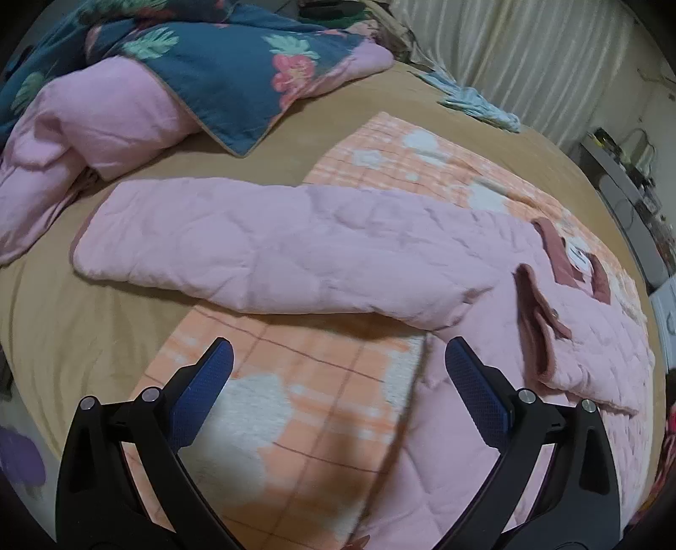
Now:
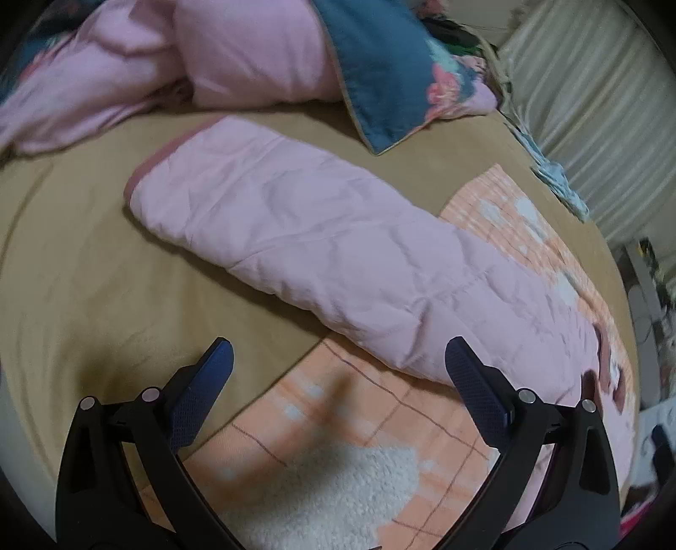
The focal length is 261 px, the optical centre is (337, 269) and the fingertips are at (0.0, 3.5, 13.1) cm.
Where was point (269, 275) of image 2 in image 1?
[143, 274]
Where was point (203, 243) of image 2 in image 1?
[113, 271]
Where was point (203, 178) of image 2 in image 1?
[109, 232]
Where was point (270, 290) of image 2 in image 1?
[151, 284]
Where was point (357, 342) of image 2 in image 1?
[208, 299]
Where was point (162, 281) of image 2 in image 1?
[101, 304]
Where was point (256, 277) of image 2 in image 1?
[140, 279]
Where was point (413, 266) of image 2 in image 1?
[248, 232]
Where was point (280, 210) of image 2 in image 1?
[148, 233]
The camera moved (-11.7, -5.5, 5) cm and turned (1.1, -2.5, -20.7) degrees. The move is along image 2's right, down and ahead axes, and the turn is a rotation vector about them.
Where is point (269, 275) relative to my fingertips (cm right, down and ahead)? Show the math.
In image 1: (143, 274)
Lens distortion: too large to triangulate
Depth ≈ 14.5 cm
Right of the camera = (x - centre x) * depth / focal length = (269 - 337) * 14.5 / 261 = -3.8 cm
Down from the camera = (y - centre y) * depth / focal length = (275 - 269) * 14.5 / 261 = 0.3 cm
Offset = (right, down, depth) - fingertips = (-3.8, 0.3, 14.5) - (0.0, 3.5, 13.1) = (-3.8, -3.2, 1.4) cm
Is that point where the fingertips would close? no
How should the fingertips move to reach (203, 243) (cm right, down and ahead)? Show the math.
In image 1: (113, 271)
Lens distortion: too large to triangulate
Depth ≈ 14.4 cm
Right of the camera ≈ -8.2 cm
Down from the camera ≈ -1.6 cm
Offset = (right, down, depth) - fingertips = (-8.2, -1.6, 14.4) - (0.0, 3.5, 13.1) = (-8.2, -5.1, 1.3) cm
Is that point where the fingertips would close? no
